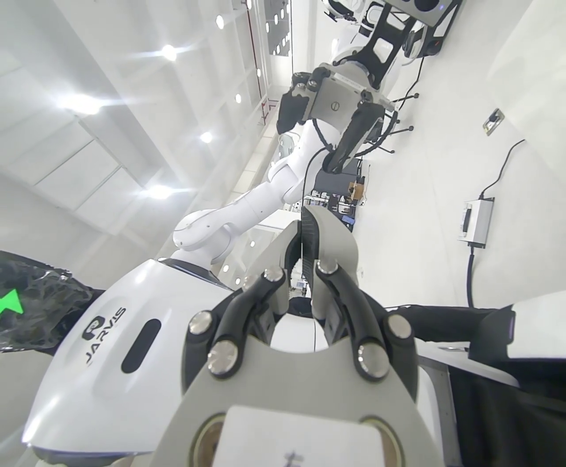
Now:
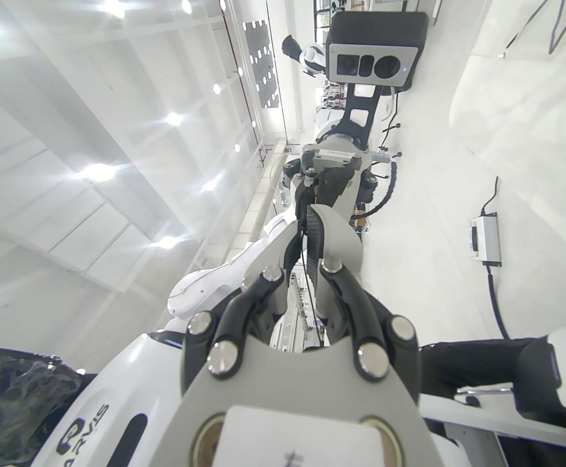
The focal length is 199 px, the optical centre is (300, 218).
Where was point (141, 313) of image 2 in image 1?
[133, 257]
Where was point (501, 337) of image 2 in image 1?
[467, 305]
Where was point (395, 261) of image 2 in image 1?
[384, 236]
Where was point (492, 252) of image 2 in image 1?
[479, 234]
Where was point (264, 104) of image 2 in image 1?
[272, 49]
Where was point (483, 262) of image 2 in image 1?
[469, 243]
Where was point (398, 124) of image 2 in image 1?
[416, 94]
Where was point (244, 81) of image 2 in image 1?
[252, 17]
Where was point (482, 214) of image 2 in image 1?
[480, 197]
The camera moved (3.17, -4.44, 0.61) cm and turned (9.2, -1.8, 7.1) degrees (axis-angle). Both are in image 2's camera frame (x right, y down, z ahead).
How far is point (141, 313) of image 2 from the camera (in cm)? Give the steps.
Match in image 1: (133, 257)
Lens distortion: small
With the camera's turn undone = (133, 257) rotated by (-9.2, 1.8, -7.1) degrees = (143, 311)
Parallax in x = 143 − 141 = 2 px, too small to triangulate
Depth ≈ 389.6 cm
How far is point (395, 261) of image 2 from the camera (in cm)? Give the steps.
Match in image 1: (384, 236)
Lens distortion: small
With the camera's turn undone = (384, 236) rotated by (-9.2, 1.8, -7.1) degrees = (397, 258)
Parallax in y = 258 − 261 = -3 px, too small to triangulate
Depth ≈ 248.7 cm
